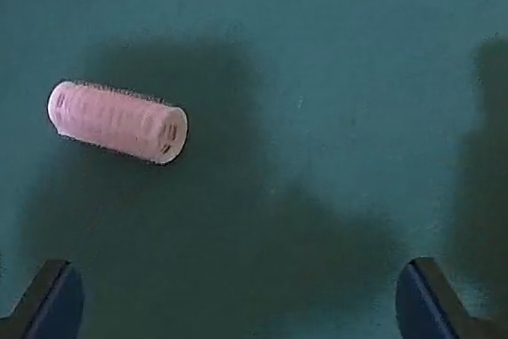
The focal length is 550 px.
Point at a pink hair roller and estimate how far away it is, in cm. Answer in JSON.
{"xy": [93, 114], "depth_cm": 25.4}
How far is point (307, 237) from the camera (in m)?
0.211
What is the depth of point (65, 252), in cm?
22.9
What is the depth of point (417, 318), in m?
0.100
